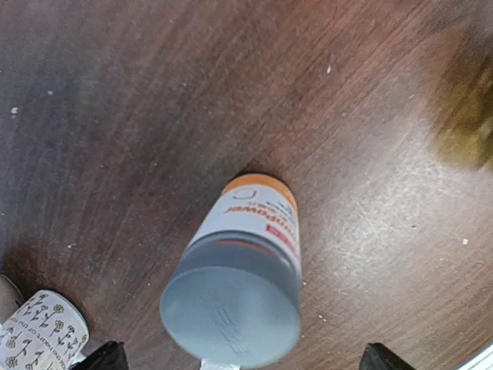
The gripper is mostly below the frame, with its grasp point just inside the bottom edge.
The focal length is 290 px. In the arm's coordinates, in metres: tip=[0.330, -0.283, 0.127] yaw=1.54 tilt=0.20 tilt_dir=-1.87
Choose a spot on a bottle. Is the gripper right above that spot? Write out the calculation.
Bottle: pixel (228, 304)
Going straight down, the gripper lands at: (248, 348)
Error right in the image: about -0.007 m
Error up in the image: about 0.022 m
Image right, in the arm's axes = (cos(yaw), sin(yaw)) = (cos(1.54), sin(1.54)) = (0.031, 1.000)
Image up, in the arm's axes = (-sin(yaw), cos(yaw)) = (-1.000, 0.031)
Move = error right * image right + error up * image up = -0.007 * (0.031, 1.000) + 0.022 * (-1.000, 0.031) = (-0.022, -0.006) m
New position = tip + move = (0.330, -0.283) + (-0.022, -0.006) = (0.308, -0.289) m
Distance to move = sqrt((-0.022)^2 + (-0.006)^2) = 0.023 m
Lined up (within 0.02 m)? 0.023 >= 0.02, so no
